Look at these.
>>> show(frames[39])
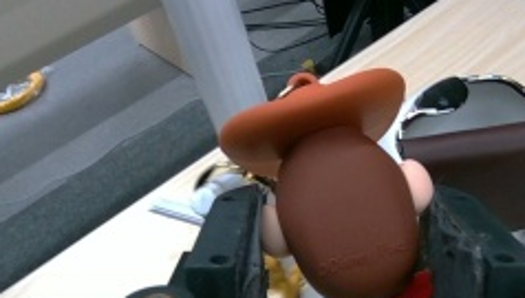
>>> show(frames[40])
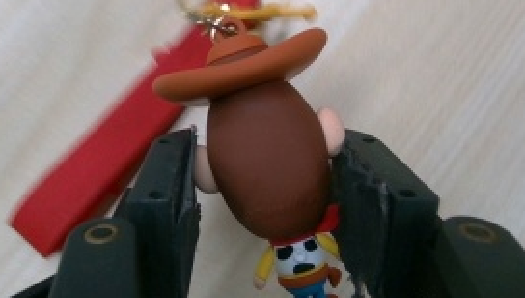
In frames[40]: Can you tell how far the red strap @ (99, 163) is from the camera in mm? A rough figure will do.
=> 122
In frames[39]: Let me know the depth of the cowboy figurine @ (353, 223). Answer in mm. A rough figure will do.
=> 72
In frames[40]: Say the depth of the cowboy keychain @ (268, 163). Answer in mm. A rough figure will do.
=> 76
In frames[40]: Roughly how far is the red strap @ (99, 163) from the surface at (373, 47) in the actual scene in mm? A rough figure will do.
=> 95
